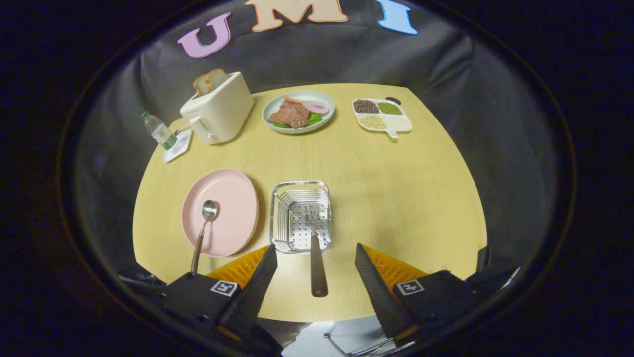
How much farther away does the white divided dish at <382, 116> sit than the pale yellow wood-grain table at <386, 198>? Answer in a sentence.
The range offset of the white divided dish at <382, 116> beyond the pale yellow wood-grain table at <386, 198> is 3.4 in.

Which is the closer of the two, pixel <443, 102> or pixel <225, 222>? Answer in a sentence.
Pixel <443, 102> and pixel <225, 222> differ in depth, and the closer of them is pixel <225, 222>.

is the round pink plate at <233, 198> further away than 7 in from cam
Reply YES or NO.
YES

